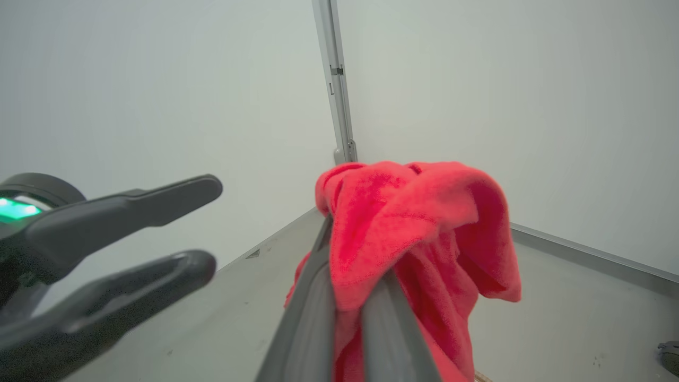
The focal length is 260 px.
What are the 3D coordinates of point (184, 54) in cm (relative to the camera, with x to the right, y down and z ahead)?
(-32.4, -28.5, 53.7)

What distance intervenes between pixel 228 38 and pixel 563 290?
99.2 centimetres

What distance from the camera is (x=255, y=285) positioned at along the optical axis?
78.1 centimetres

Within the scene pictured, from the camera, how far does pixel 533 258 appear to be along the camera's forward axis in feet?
2.31

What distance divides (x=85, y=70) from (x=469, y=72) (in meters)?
0.80

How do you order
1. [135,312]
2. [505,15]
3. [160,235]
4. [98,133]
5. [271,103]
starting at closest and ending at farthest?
[135,312] < [98,133] < [505,15] < [160,235] < [271,103]

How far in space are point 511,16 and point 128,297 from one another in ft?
2.40

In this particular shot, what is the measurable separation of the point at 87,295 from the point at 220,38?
2.135 ft

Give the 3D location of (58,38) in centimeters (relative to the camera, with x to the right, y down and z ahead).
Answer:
(-46.9, -25.2, 40.4)

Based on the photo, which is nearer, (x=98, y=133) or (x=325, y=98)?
(x=98, y=133)

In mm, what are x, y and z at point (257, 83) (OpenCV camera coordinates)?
(-209, -271, 661)

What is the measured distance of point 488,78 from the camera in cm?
60.8

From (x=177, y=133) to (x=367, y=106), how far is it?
1.911 feet

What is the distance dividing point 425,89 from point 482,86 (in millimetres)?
148

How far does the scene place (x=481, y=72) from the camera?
0.61 metres

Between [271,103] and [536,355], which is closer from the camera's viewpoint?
[536,355]

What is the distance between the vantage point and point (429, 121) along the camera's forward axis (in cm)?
76.1

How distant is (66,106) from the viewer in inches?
17.21

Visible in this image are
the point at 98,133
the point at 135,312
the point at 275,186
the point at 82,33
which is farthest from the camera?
the point at 275,186

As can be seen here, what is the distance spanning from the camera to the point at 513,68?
1.857ft

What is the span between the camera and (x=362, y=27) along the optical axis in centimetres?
77.1

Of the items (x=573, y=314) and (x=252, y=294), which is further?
(x=252, y=294)

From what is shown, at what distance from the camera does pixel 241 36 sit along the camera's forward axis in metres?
0.60
